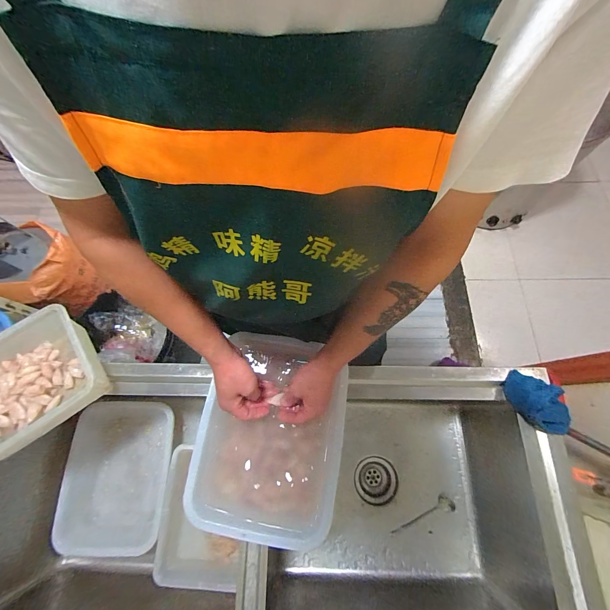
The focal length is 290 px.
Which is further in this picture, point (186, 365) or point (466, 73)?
point (186, 365)

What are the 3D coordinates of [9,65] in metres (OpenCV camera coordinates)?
(-0.179, -0.145, 0.177)

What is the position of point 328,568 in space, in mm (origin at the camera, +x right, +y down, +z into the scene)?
(56, 639, 706)

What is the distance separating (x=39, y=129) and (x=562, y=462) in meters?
0.89

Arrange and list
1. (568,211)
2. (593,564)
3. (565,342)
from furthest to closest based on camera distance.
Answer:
1. (568,211)
2. (565,342)
3. (593,564)

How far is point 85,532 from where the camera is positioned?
690mm

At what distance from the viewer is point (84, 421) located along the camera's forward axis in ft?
2.45

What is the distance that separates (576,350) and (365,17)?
1.95 metres

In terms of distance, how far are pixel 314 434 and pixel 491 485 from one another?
47.2 centimetres

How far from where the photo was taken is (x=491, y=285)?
4.946ft

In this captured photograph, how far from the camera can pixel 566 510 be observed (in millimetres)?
533

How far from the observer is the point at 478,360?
52.82 inches

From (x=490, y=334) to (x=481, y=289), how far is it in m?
0.24

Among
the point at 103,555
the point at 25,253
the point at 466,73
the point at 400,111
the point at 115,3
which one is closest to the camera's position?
the point at 115,3

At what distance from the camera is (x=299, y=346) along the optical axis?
59.6cm

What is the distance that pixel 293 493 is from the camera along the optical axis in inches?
20.52

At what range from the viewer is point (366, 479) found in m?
0.79

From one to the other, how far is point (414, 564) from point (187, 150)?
0.96 m

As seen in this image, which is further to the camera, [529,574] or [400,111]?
[529,574]

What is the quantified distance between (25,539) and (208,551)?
1.287ft

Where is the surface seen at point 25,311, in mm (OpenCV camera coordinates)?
(-839, 19, 875)

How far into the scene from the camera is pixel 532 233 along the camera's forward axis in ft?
6.03

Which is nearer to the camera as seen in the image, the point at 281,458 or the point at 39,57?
the point at 39,57
